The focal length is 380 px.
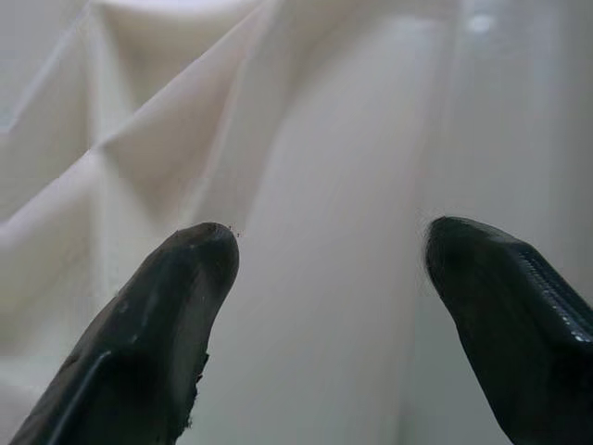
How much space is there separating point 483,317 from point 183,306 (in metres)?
0.057

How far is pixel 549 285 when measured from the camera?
63mm

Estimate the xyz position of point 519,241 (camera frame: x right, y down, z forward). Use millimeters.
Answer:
(44, 3, 73)

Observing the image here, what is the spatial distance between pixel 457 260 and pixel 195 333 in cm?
5.8

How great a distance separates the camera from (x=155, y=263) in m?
0.070

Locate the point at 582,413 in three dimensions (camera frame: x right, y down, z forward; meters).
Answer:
(0.042, 0.028, 0.054)

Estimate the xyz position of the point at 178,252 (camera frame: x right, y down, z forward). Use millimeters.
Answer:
(-23, 6, 73)

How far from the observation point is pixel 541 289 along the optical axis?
6.2 cm

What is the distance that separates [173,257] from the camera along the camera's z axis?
7.1 centimetres

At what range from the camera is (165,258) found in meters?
0.072

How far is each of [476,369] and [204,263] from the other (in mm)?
60

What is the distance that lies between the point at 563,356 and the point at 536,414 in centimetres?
1.3

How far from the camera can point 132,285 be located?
6.6 centimetres

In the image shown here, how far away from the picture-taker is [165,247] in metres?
0.078

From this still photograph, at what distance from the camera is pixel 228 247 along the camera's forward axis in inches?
3.64

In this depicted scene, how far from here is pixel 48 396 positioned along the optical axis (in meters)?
0.056
